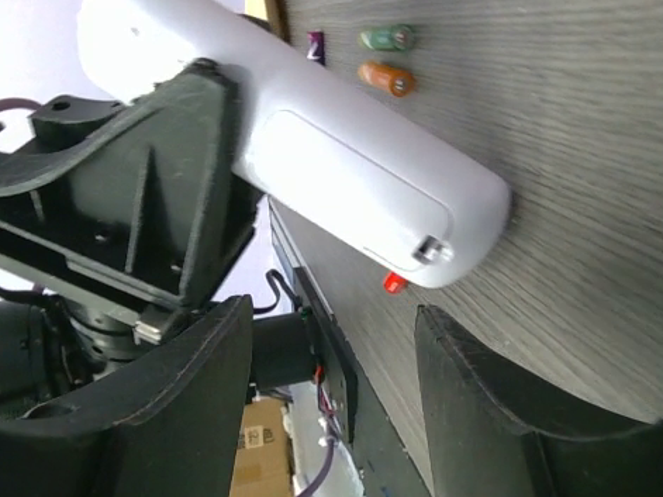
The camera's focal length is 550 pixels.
How much approach distance remains between the fingertips and the white remote control at (323, 147) in cm? Answer: Close to 3.9cm.
What is the lateral distance, with direction, from the gripper tips to the white remote control at (323, 147) in cm? Answer: Just about 0.3cm left.
